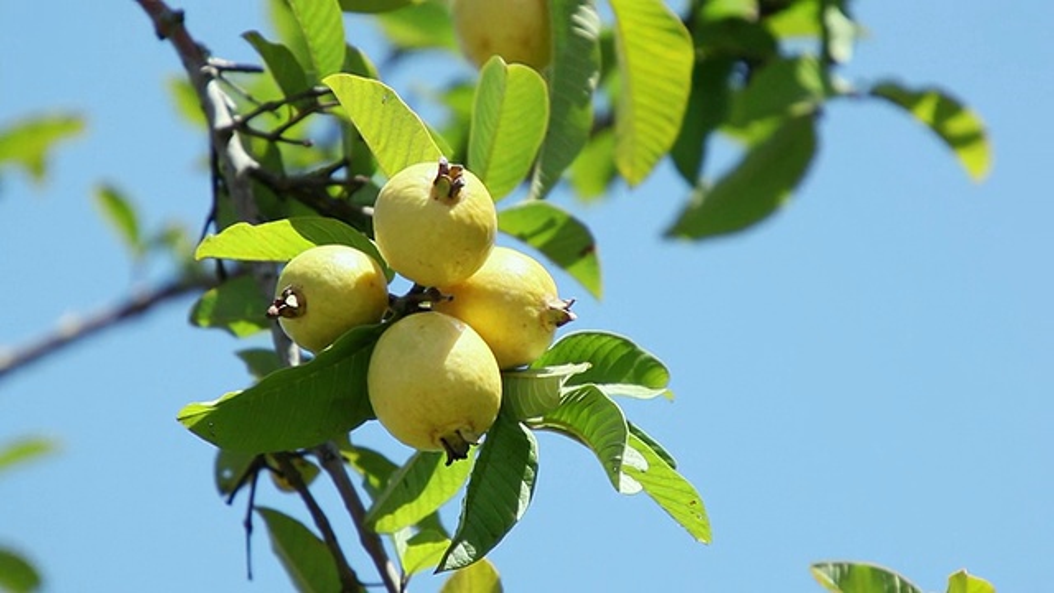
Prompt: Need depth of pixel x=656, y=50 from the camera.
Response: 1148 mm.

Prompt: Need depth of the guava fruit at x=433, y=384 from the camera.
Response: 829 mm.

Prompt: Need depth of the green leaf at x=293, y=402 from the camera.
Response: 892 mm.

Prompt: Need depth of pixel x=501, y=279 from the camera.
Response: 865 mm.

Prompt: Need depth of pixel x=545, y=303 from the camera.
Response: 864 mm.

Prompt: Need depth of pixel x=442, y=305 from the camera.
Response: 873 mm.

